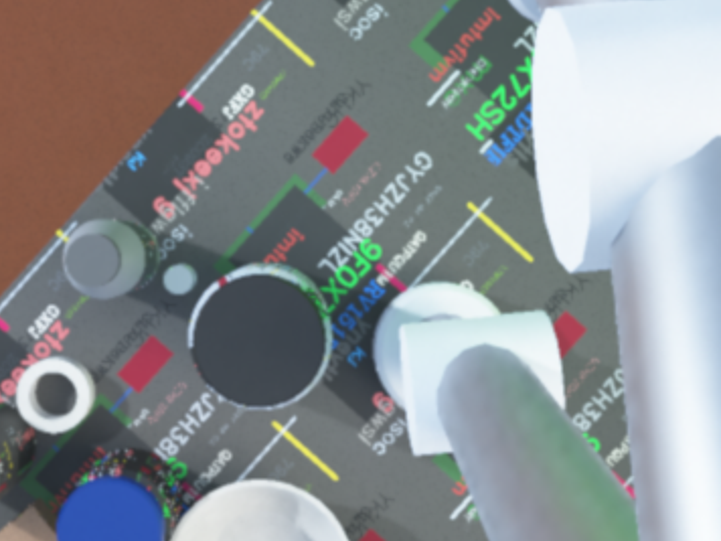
Q: Is the bottle @ (110, 258) more than 50 inches from where the picture was taken?
A: no
Q: camera to pixel (84, 497) distance pls
A: ~28.8 inches
Q: Which is the more faraway one, the jar @ (120, 515) or pixel (428, 398)?
A: the jar @ (120, 515)
Q: How far off is pixel (719, 148) from whoever took this picture?
A: ~11.3 inches
Q: I'm wondering how far the bottle @ (110, 258) is from the jar @ (120, 515).
A: ~6.1 inches
Q: Tell which is farther away: pixel (533, 404) or pixel (225, 327).
A: pixel (225, 327)
Q: Give me the range from the camera to pixel (227, 537).
A: ~32.6 inches
Q: Pixel (428, 398) and pixel (84, 465): distance?
A: ~12.5 inches
